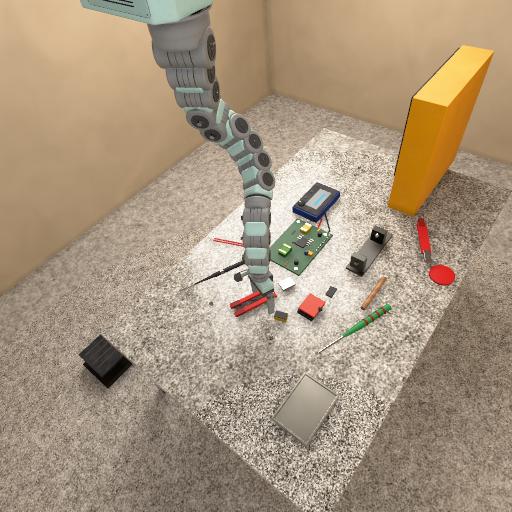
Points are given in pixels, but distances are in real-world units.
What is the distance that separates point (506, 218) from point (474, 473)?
1.738m

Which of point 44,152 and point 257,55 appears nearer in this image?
point 44,152

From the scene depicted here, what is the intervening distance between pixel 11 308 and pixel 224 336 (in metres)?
1.874

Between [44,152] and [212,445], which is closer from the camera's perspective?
[212,445]

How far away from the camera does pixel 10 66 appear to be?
6.943 feet

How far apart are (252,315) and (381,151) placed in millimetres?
1238

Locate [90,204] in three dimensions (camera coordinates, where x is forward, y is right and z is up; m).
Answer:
(2.915, -1.255, 0.391)

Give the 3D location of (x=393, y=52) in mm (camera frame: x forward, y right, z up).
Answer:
(3020, 1081, 1599)

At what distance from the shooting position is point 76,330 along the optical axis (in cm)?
243.4

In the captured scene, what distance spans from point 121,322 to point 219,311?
16.12 inches

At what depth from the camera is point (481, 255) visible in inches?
98.78

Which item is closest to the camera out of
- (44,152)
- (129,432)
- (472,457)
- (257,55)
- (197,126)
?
(197,126)

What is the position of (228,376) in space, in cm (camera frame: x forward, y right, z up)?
(140.1, -10.0, -43.9)

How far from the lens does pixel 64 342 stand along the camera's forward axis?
238.7 cm

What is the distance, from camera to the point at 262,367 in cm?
141.1

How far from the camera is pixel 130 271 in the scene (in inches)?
106.32

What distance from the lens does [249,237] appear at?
123.3cm

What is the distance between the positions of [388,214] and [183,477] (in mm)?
1602

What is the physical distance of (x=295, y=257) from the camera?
1.709m

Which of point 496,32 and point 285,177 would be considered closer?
point 285,177

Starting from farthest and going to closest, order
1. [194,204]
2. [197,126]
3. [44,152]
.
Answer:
[194,204]
[44,152]
[197,126]

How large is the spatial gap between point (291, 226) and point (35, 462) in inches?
69.40

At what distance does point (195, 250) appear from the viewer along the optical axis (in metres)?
1.804
